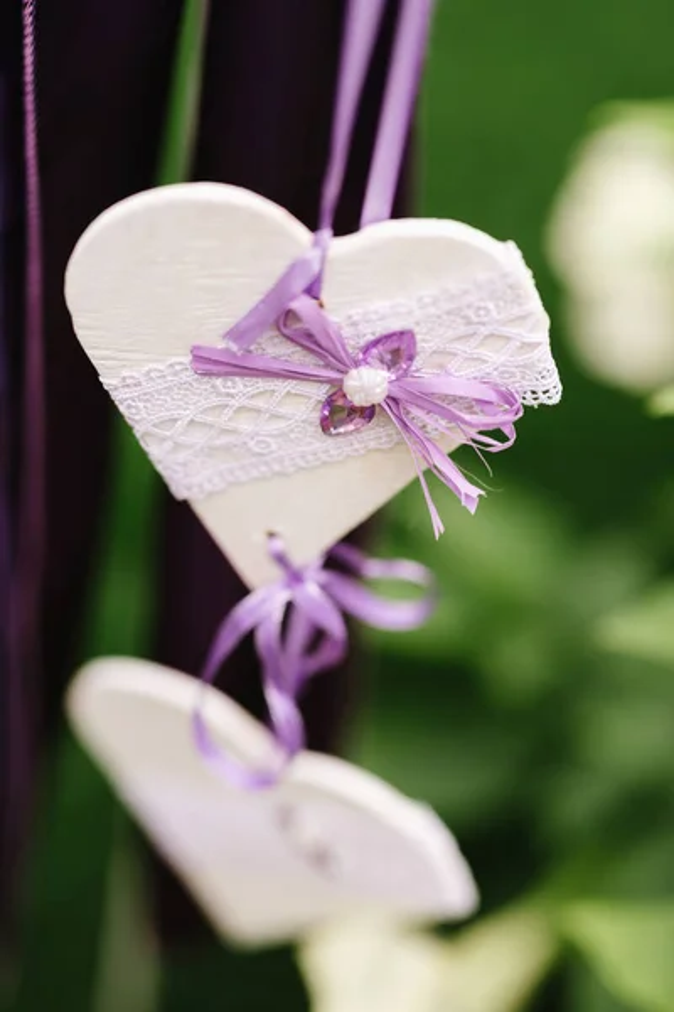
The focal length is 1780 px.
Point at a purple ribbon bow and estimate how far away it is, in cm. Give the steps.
Pixel: (381, 390)
Endpoints: (196, 346), (509, 444)
Apparent size = √((509 − 196)² + (444 − 346)²) = 328 px
True size ≈ 6.2 cm
Distance from the camera = focal length × true size ÷ apparent size = 1780 × 6.2 ÷ 328 = 33.6 cm
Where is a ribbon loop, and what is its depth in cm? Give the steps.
Pixel: (302, 640)
Endpoints: (204, 758), (369, 559)
Apparent size = √((369 − 204)² + (758 − 559)²) = 259 px
True size ≈ 6.0 cm
Distance from the camera = focal length × true size ÷ apparent size = 1780 × 6.0 ÷ 259 = 41.2 cm
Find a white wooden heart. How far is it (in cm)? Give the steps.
Pixel: (275, 424)
Endpoints: (86, 349), (548, 353)
Apparent size = √((548 − 86)² + (353 − 349)²) = 462 px
True size ≈ 8.8 cm
Distance from the camera = focal length × true size ÷ apparent size = 1780 × 8.8 ÷ 462 = 33.9 cm
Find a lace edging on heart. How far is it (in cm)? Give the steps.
Pixel: (290, 410)
Endpoints: (142, 444), (546, 322)
Apparent size = √((546 − 142)² + (444 − 322)²) = 422 px
True size ≈ 8.3 cm
Distance from the camera = focal length × true size ÷ apparent size = 1780 × 8.3 ÷ 422 = 35.0 cm
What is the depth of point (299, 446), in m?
0.357
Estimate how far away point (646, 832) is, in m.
0.548
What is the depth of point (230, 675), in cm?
48.0
